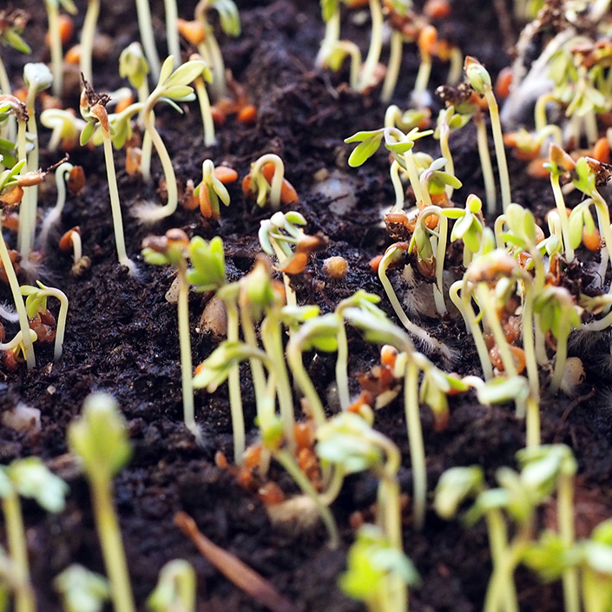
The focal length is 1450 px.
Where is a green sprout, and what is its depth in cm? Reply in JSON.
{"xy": [180, 263], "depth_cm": 15.1}
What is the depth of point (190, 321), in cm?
17.3
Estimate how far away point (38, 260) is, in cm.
18.0
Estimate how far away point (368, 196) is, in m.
0.191
